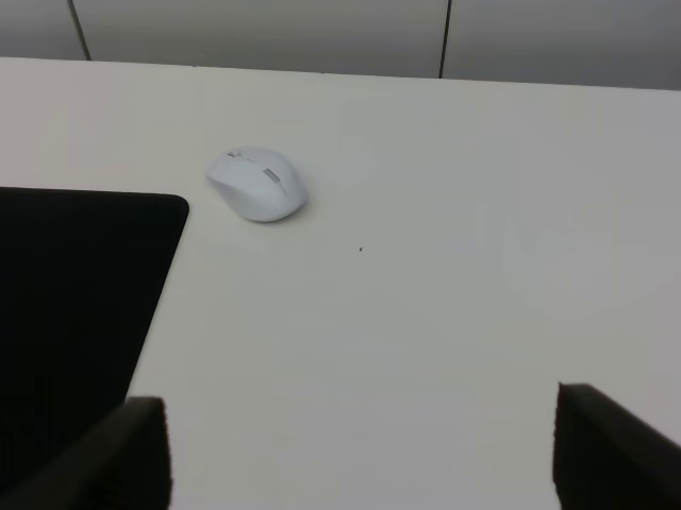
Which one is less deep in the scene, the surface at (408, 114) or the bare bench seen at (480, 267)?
bare bench seen at (480, 267)

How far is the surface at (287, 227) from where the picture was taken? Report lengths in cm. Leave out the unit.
51.8

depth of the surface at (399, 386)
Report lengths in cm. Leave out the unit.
41.6

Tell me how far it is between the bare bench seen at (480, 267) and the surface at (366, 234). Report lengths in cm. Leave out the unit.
9.2

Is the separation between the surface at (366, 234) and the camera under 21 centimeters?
nope

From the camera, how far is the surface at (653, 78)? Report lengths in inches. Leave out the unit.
28.8

